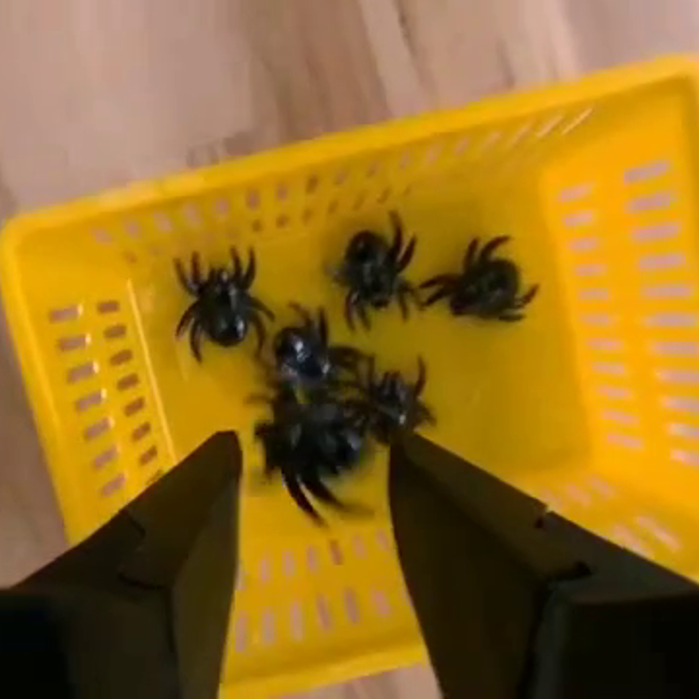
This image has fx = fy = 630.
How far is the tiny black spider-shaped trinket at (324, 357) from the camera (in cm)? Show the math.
Real size ≈ 2.5 cm
Edges: (277, 332), (352, 372)
Size in pixels = sqrt((352 - 277)^2 + (372 - 332)^2) = 85 px
Distance = focal length * real size / size in pixels = 630 * 2.5 / 85 = 18.5 cm
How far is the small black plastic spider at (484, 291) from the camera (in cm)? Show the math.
Real size ≈ 2.1 cm
Edges: (463, 267), (511, 321)
Size in pixels = sqrt((511 - 463)^2 + (321 - 267)^2) = 72 px
Distance = focal length * real size / size in pixels = 630 * 2.1 / 72 = 18.4 cm
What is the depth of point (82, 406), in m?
0.146
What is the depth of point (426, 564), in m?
0.086
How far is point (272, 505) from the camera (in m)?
0.188
